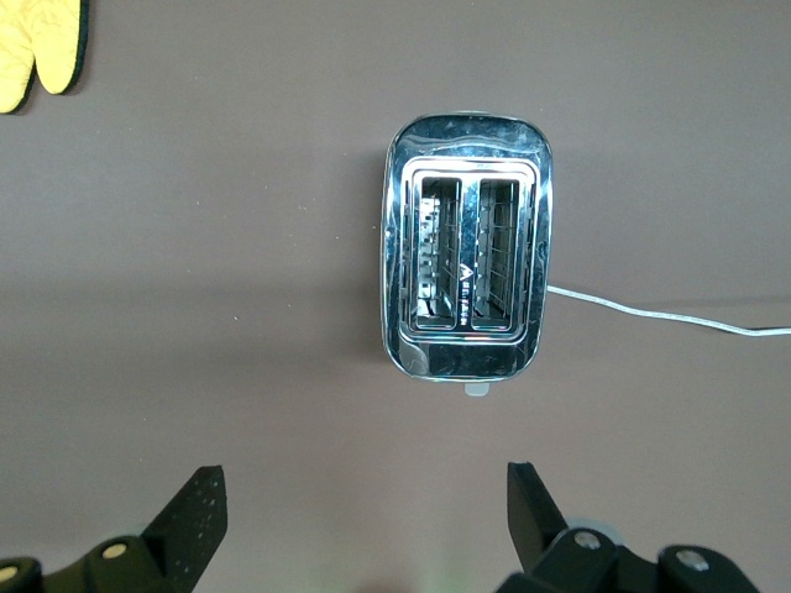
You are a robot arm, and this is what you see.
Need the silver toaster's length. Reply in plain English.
I'd put the silver toaster at 245 millimeters.

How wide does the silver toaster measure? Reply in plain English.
Maybe 157 millimeters.

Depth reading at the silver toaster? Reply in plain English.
443 millimeters from the camera.

